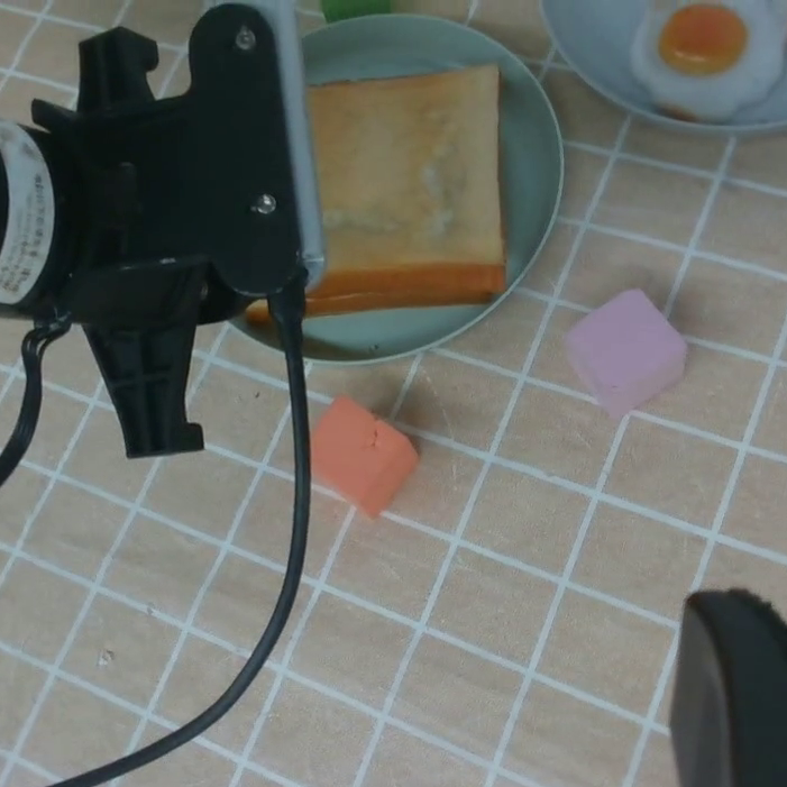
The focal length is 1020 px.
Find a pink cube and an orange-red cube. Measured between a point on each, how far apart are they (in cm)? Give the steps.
Pink cube: at (623, 340), depth ≈ 42.3 cm
Orange-red cube: at (364, 453), depth ≈ 43.2 cm
Offset in the image plane ≈ 11.8 cm
Depth offset = 43.2 − 42.3 = 0.9 cm
Distance = √(offset in the image plane² + depth offset²) = √(11.8² + 0.9²) = 11.8 cm
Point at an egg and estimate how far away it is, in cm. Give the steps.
Position in the image: (707, 48)
Edge pixels: (631, 61), (784, 61)
Apparent size = 784 − 631 = 153 px
Physical size ≈ 7.0 cm
Depth = focal length × physical size ÷ apparent size = 1020 × 7.0 ÷ 153 = 46.7 cm
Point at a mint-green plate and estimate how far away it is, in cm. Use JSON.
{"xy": [378, 46], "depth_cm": 52.7}
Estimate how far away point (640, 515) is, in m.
0.43
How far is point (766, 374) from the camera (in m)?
0.44
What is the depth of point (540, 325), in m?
0.47
